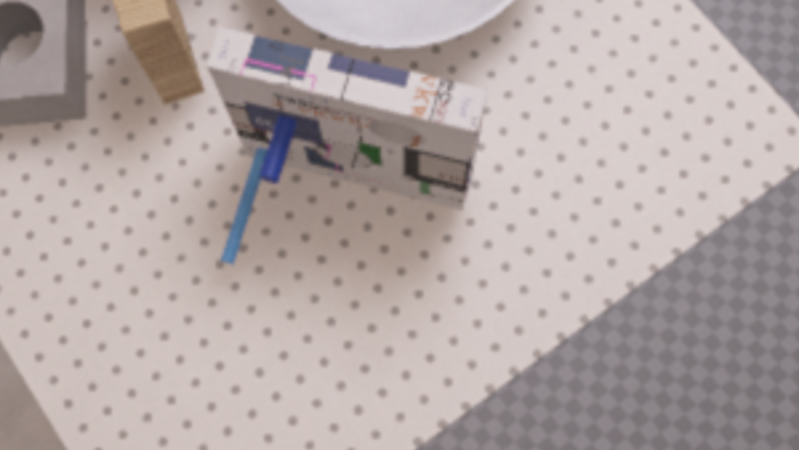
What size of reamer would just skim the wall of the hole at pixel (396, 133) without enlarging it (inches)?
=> 1.1
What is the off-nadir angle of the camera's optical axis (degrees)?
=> 16
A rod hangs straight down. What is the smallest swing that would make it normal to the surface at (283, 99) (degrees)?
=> 90
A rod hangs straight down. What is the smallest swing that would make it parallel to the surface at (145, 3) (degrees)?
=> 90
